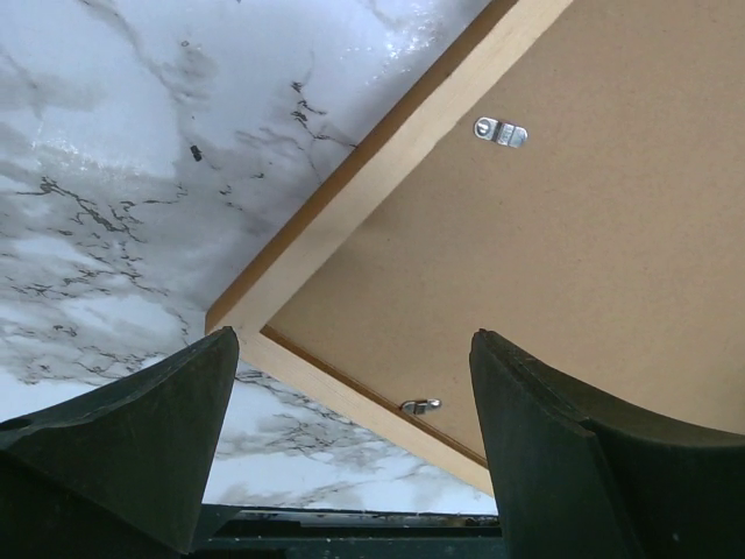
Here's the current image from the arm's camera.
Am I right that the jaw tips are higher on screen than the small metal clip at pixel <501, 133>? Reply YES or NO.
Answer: NO.
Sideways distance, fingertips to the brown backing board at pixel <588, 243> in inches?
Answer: 4.2 inches to the right.
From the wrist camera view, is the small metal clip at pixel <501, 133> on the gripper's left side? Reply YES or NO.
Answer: NO.
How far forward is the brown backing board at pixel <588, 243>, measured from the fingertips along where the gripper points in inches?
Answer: 2.8 inches.
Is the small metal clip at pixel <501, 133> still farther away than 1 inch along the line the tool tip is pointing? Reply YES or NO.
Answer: YES.
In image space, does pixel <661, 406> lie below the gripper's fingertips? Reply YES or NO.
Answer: YES.
